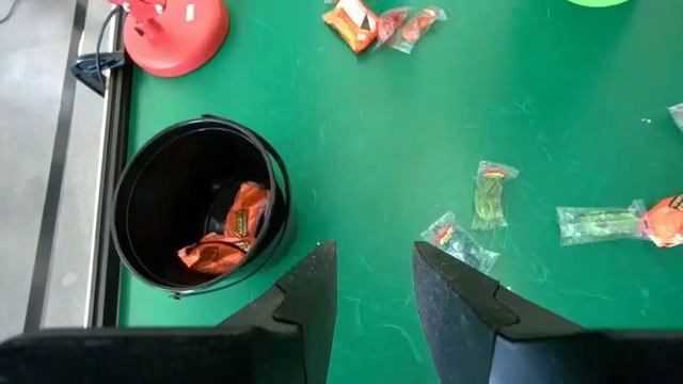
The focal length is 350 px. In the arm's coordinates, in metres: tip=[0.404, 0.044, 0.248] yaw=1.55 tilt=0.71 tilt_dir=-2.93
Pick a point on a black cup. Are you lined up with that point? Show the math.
Black cup: at (203, 208)
Going straight down, the gripper lands at: (404, 296)
Error right in the image ≈ -0.216 m
Error up in the image ≈ 0.096 m
Image right, in the arm's axes = (cos(yaw), sin(yaw)) = (cos(1.55), sin(1.55)) = (0.021, 1.000)
Image up, in the arm's axes = (-sin(yaw), cos(yaw)) = (-1.000, 0.021)
Move = error right × image right + error up × image up = -0.216 × (0.021, 1.000) + 0.096 × (-1.000, 0.021) = (-0.101, -0.214) m
Target = tip + move = (0.404, 0.044) + (-0.101, -0.214) = (0.303, -0.170) m
Length of the move = √((-0.101)² + (-0.214)²) = 0.237 m
Lined up (within 0.02 m)? 0.237 ≥ 0.02, so no
